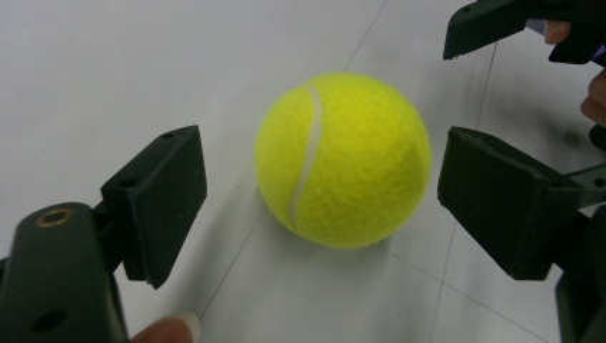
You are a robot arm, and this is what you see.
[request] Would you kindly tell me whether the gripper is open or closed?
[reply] The gripper is open.
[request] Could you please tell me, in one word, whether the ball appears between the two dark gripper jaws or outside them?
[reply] Between
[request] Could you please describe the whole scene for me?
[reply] A bright yellow tennis ball with a pale curved seam rests on a light surface marked with thin dark lines. Dark gripper jaws are on either side of it, and parts of a person's fingers show at the bottom and right edges of the photo.
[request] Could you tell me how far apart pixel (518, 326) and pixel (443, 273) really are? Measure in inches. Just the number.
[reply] 1.8
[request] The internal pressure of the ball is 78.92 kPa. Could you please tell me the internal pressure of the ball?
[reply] The internal pressure of the ball is 78.92 kPa.
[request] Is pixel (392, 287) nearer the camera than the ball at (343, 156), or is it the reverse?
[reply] ball at (343, 156)
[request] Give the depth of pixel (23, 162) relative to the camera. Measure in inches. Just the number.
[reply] 4.9
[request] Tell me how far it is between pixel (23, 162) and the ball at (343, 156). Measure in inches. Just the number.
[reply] 5.1
